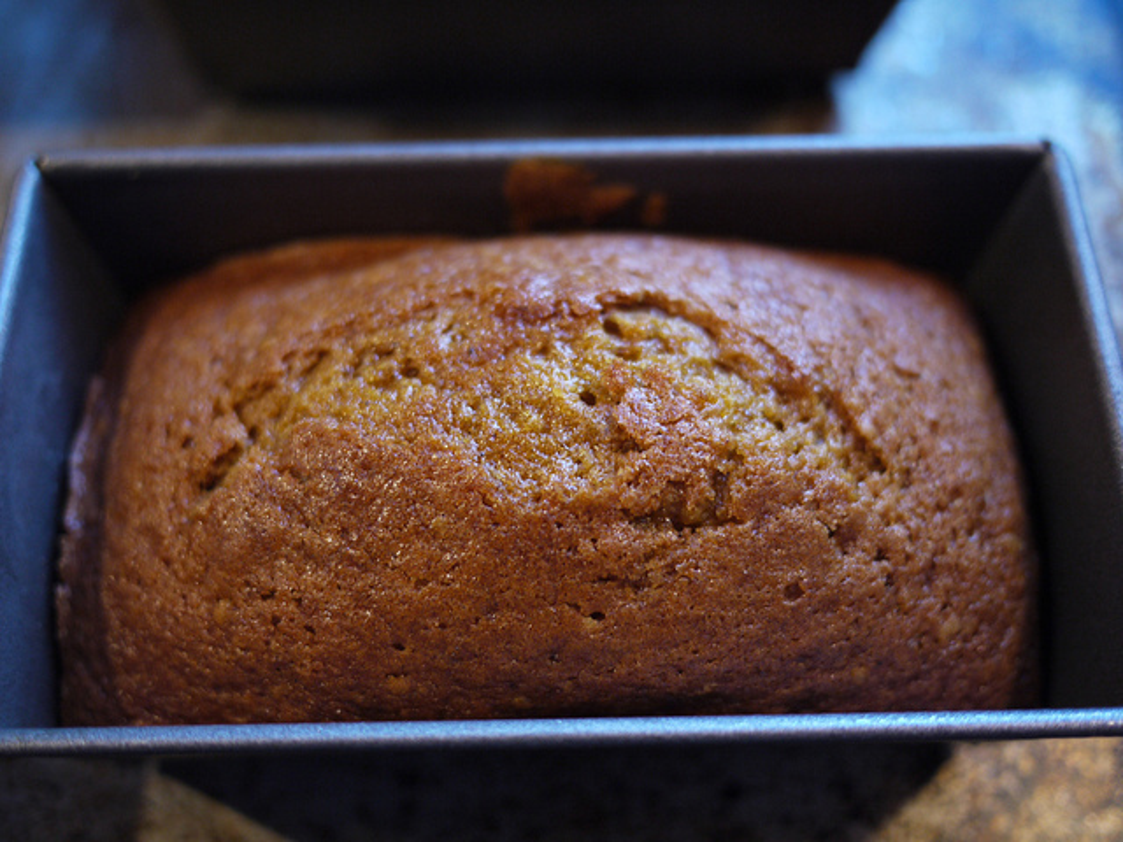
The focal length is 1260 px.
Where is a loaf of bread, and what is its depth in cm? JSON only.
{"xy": [543, 493], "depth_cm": 26.4}
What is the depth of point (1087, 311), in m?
0.28
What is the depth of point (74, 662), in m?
0.28
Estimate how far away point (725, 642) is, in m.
0.27
